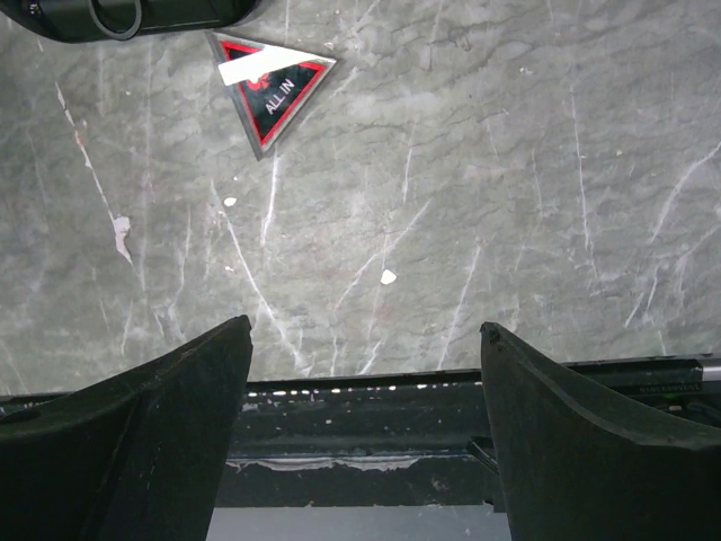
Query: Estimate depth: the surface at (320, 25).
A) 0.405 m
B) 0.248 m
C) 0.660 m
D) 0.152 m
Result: B
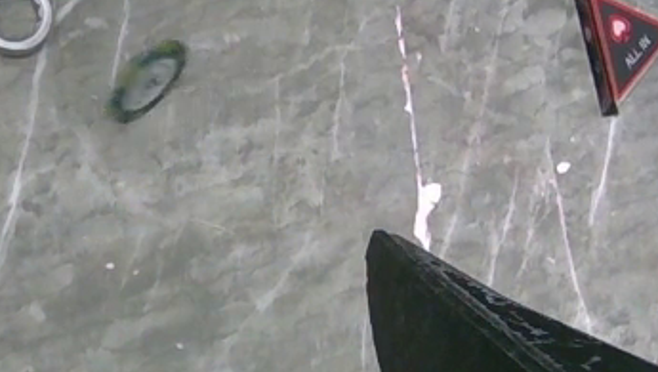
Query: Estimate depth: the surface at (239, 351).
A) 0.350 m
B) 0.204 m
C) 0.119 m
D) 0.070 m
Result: A
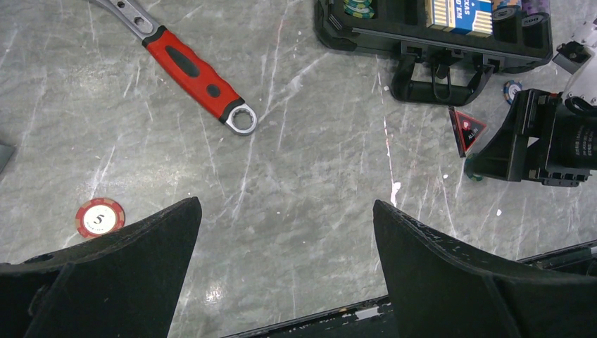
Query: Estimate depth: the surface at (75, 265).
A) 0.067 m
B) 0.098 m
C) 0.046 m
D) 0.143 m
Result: A
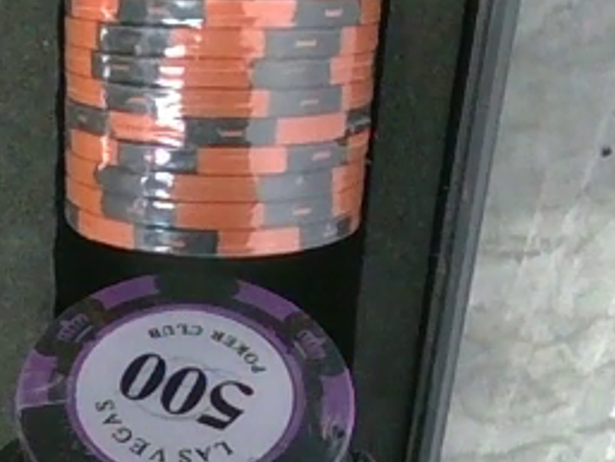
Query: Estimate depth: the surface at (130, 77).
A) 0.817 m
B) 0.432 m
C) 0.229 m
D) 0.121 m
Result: D
